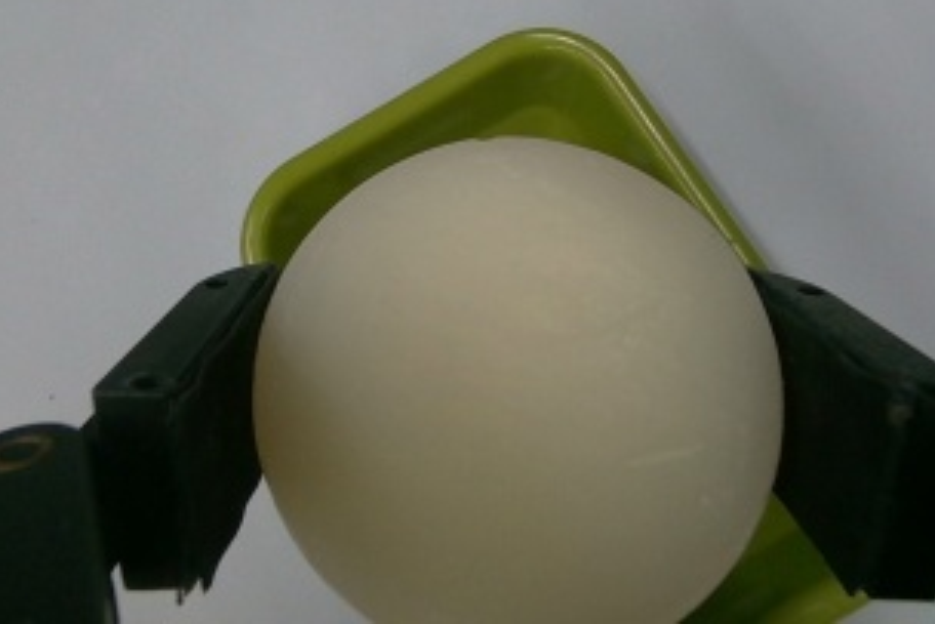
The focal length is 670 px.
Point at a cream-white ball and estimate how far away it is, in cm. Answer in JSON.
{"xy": [521, 373], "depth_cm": 7.1}
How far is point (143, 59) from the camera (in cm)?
19.7
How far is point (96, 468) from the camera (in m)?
0.065
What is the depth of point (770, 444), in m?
0.077
